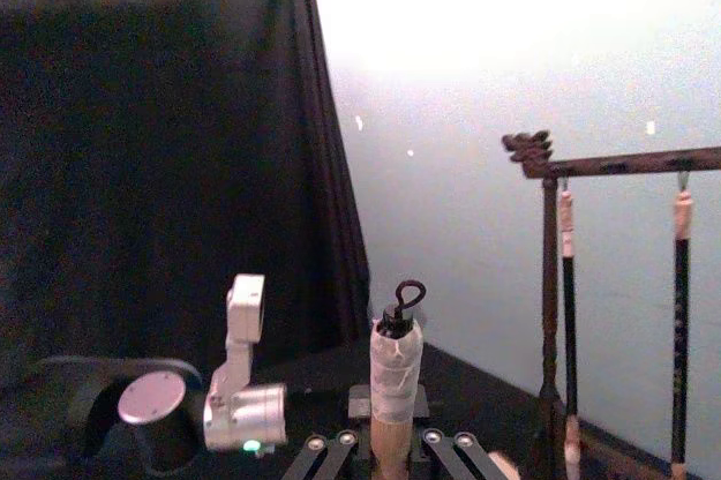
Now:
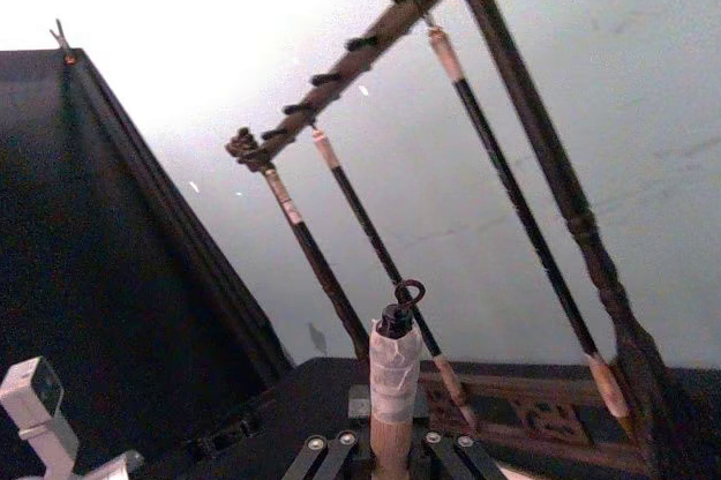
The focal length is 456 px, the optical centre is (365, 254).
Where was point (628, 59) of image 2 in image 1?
out of view
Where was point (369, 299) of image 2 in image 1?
[508, 317]
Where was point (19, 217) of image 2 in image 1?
[196, 92]
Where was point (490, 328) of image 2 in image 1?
[648, 414]
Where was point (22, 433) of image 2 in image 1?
[228, 342]
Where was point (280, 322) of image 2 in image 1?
[382, 286]
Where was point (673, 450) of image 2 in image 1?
out of view
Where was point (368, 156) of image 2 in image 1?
[607, 193]
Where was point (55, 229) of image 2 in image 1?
[221, 115]
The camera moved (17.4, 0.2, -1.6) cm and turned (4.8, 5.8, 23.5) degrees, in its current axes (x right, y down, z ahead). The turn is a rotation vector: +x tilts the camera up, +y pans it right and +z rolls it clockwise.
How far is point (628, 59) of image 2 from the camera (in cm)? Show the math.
In image 1: out of view, so can't triangulate
Estimated depth ≈ 31.1 cm
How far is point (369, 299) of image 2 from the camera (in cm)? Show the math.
In image 1: (508, 317)
Lens distortion: small
With the camera's turn undone = (508, 317) rotated by (-4.8, -5.8, -23.5) degrees = (481, 301)
Shift in x = 481 - 369 = 112 px
Pixels from centre = 481 - 365 = 116 px
Depth = (focal length * move right - pixels from centre * move ahead) / shift = (456 * 17.4 - 116 * (-1.6)) / 112 = (7934.4 - (-185.6)) / 112 = 8120 / 112 = 72.5 cm
